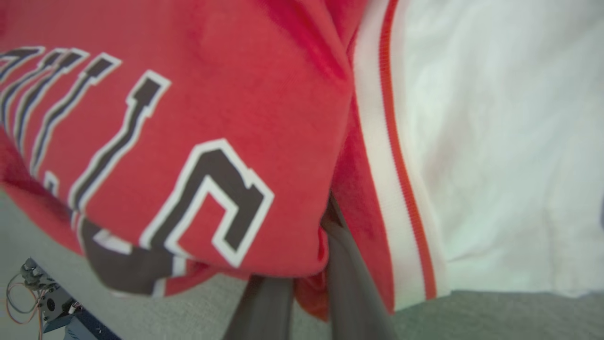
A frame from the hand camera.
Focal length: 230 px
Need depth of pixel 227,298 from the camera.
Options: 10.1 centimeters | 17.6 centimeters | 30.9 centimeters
10.1 centimeters
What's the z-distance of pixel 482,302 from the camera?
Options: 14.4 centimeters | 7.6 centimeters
7.6 centimeters
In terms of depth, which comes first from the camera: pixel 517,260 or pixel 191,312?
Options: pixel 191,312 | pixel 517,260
pixel 517,260
